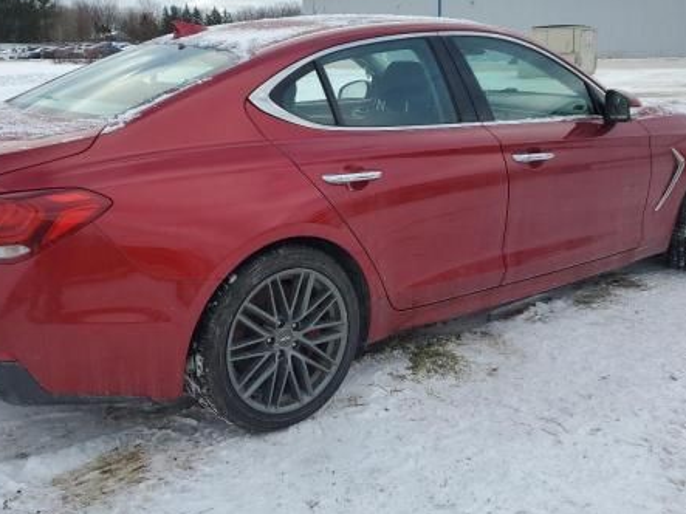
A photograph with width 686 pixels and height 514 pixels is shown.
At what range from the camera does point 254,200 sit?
8.81ft

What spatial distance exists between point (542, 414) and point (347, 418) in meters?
0.76

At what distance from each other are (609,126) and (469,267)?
3.81 ft

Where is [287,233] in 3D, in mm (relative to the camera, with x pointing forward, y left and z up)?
(2763, 200, 86)

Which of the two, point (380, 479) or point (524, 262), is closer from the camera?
point (380, 479)

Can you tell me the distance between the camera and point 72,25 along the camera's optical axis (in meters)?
75.0

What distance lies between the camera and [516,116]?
3.60 meters

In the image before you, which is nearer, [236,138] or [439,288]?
[236,138]

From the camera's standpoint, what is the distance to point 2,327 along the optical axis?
2.40m

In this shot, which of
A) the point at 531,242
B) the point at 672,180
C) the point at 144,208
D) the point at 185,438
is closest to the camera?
the point at 144,208

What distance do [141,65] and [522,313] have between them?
227cm

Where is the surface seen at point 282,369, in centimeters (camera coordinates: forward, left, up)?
(294, 23, -42)

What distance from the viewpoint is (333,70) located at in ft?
10.1

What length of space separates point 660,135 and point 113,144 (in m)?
3.00

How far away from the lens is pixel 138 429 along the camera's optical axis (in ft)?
9.83

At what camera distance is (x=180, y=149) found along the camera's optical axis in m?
2.61

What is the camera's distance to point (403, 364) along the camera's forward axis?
11.5 feet

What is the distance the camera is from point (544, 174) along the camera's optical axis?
3.60m

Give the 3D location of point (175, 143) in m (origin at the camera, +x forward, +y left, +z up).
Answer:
(2.62, 0.57, 0.39)

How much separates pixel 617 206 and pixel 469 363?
1232 mm

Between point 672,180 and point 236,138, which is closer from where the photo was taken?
point 236,138

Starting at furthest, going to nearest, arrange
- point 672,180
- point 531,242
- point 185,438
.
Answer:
point 672,180
point 531,242
point 185,438

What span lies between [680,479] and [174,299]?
1798 millimetres
